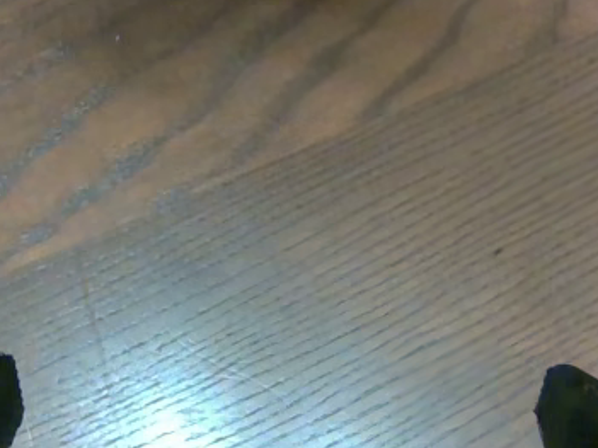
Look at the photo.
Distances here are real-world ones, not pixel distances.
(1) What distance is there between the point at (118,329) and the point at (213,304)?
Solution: 1.4 in.
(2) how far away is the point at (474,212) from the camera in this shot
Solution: 8.2 in.
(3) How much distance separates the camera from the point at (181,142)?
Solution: 7.7 in.
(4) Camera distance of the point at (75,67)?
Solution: 7.4 in.
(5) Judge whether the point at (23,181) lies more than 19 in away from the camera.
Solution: No.
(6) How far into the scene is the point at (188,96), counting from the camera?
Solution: 7.6 in.
